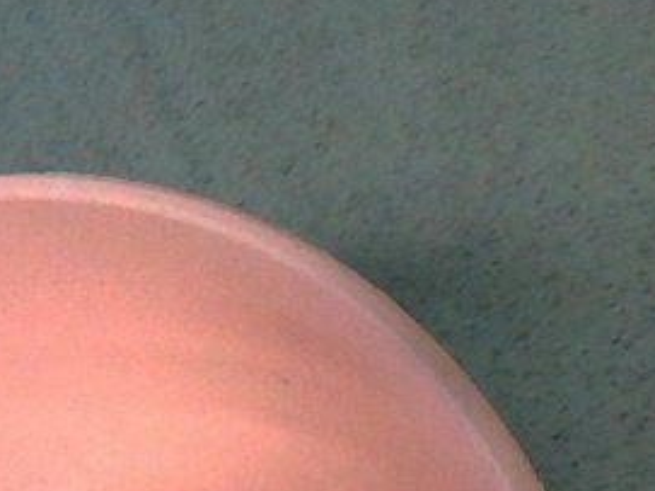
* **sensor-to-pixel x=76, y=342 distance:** 0.131 m
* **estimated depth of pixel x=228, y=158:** 0.345 m
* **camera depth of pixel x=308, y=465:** 0.128 m
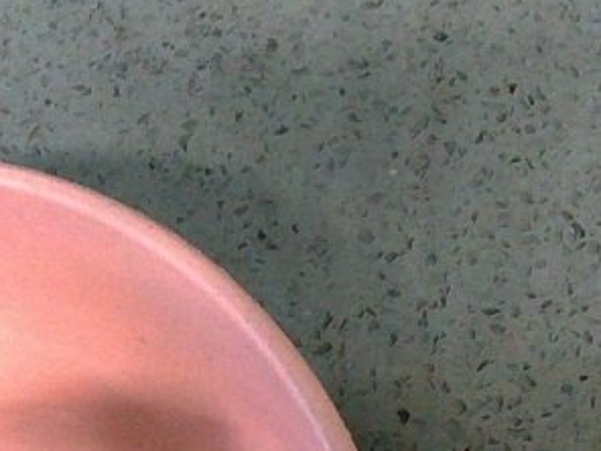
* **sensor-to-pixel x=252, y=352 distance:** 0.093 m
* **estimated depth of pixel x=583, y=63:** 0.166 m
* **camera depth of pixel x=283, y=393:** 0.091 m
